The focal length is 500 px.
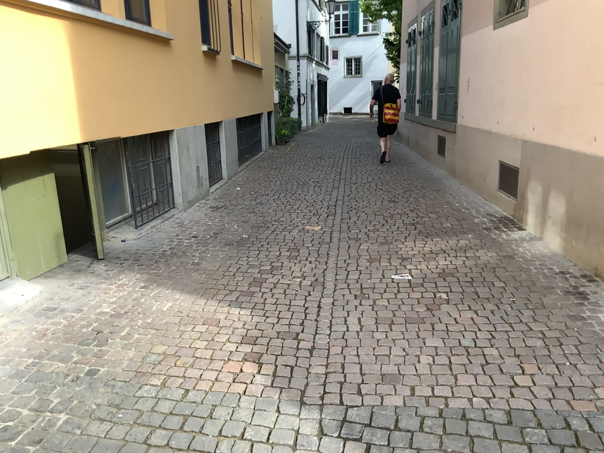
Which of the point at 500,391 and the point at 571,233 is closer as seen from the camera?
the point at 500,391

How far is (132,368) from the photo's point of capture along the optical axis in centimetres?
276

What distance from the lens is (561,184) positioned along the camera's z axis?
4.39m

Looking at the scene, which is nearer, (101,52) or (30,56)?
(30,56)

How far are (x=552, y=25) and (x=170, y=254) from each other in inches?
161

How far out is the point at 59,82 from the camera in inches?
150

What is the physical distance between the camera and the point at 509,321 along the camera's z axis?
3219 millimetres

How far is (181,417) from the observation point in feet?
7.70

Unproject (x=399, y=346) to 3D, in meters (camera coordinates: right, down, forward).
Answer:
(0.61, 0.72, 2.99)

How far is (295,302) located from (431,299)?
99 centimetres

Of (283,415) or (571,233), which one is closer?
(283,415)

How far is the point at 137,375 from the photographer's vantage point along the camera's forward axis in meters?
2.69

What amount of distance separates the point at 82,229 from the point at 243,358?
8.45ft

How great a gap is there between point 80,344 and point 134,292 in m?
0.84

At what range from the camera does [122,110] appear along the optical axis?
4.73 meters

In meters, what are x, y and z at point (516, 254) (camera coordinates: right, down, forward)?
(1.95, 0.25, 4.45)

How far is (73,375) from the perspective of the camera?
8.71 feet

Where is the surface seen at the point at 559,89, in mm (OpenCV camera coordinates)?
(2342, -1224, 4473)

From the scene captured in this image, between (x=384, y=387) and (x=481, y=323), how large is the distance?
0.97 metres

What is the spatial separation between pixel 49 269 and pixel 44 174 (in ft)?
2.58

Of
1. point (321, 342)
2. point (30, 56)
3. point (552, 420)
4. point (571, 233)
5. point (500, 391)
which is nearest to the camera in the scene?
point (552, 420)

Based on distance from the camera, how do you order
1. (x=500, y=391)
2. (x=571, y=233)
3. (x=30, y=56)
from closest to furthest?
(x=500, y=391) → (x=30, y=56) → (x=571, y=233)

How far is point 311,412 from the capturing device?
2410mm
